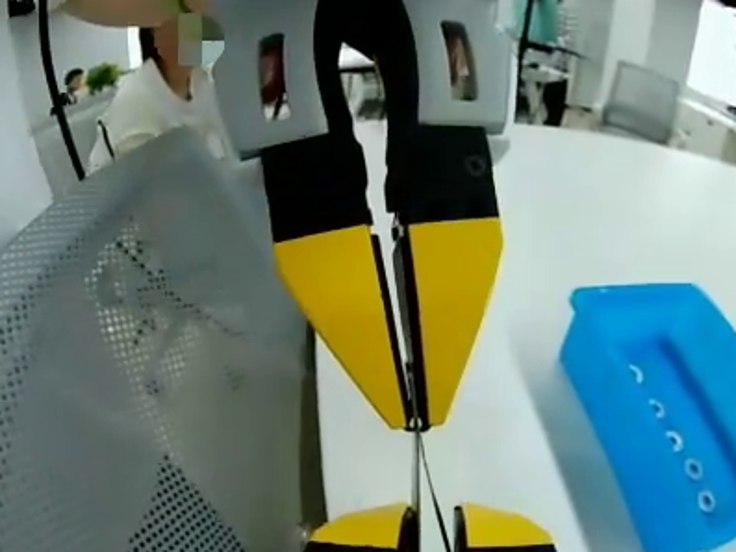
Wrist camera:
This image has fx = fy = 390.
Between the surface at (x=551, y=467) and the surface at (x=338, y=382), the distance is 13 centimeters.
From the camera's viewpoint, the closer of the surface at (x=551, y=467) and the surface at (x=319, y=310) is the surface at (x=319, y=310).
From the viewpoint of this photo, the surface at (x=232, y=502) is 16 centimeters away.
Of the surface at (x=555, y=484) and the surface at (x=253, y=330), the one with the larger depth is the surface at (x=253, y=330).
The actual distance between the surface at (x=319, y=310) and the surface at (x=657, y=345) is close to 27 centimeters.
